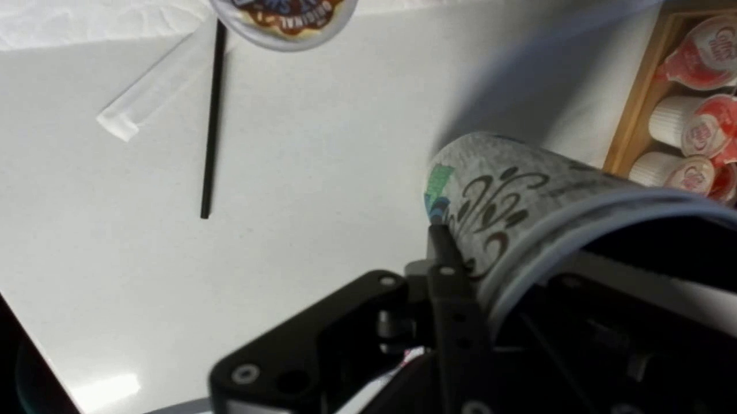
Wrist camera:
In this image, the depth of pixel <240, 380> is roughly 3.3 in.
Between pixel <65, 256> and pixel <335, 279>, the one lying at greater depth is pixel <335, 279>.
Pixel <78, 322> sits 8.3 in from the camera.
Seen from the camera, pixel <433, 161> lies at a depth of 8.7 in.
